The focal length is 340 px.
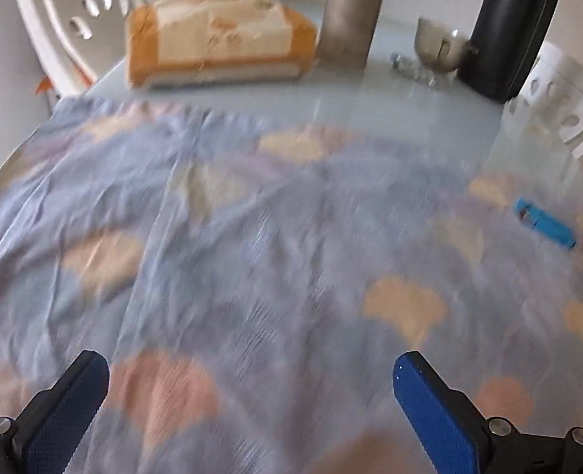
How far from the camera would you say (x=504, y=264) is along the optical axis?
23.2 cm

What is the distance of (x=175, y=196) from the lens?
0.679 feet

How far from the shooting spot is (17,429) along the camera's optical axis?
5.2cm

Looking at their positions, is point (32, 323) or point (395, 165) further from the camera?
point (395, 165)

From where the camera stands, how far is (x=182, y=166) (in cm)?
22.7

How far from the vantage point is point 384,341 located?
0.173m

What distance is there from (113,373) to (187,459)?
0.174 ft

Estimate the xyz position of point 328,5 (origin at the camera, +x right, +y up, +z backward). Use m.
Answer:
(0.057, 0.293, -0.360)

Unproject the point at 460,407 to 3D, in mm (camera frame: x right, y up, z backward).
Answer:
(47, -44, -75)

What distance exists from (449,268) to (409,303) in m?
0.050

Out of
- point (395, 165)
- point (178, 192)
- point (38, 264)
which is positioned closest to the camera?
point (38, 264)

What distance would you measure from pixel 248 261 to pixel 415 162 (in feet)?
0.623

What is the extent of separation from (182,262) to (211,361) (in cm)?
5.8

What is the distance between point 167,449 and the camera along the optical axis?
0.382 ft

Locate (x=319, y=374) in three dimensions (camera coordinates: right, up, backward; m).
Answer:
(0.015, -0.065, -0.154)

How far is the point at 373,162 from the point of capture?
275mm

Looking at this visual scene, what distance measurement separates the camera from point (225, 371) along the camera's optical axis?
0.146 meters

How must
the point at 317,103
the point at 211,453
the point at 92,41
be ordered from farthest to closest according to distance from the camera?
the point at 92,41, the point at 317,103, the point at 211,453

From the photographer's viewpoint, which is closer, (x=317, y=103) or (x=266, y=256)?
(x=266, y=256)

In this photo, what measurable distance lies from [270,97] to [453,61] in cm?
39.2

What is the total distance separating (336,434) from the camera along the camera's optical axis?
0.136 metres

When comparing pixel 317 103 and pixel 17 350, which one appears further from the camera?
pixel 317 103

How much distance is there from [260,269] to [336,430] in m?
0.094
